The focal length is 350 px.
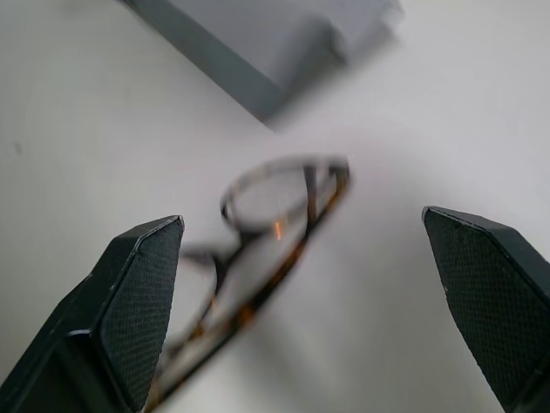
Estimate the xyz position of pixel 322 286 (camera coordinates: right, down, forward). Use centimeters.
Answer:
(1.9, 3.2, 13.9)

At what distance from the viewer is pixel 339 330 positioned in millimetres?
129

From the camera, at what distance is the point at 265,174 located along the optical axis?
0.540 ft

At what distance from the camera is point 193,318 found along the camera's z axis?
13.3 centimetres

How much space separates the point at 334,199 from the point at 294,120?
0.164ft

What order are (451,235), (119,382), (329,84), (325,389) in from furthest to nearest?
(329,84) > (325,389) > (451,235) > (119,382)

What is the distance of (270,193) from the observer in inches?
6.31

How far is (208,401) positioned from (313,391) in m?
0.036

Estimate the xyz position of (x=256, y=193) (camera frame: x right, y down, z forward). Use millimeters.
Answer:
(-8, -6, 160)

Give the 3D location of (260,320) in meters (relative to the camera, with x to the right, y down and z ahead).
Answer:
(-0.006, 0.044, 0.133)

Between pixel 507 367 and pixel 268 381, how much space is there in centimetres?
7.9

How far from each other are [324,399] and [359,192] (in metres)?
0.087

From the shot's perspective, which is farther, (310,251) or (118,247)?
(310,251)

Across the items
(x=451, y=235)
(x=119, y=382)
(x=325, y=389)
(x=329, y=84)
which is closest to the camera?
(x=119, y=382)

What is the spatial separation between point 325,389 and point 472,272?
0.069m

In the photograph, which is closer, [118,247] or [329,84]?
[118,247]

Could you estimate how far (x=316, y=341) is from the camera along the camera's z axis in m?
0.128

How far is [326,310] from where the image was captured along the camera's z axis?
0.440ft

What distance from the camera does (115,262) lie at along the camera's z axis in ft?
0.217

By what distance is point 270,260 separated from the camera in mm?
146

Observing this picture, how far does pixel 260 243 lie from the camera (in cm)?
14.9

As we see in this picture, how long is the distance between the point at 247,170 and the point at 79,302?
11.4cm

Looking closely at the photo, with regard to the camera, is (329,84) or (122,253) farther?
(329,84)
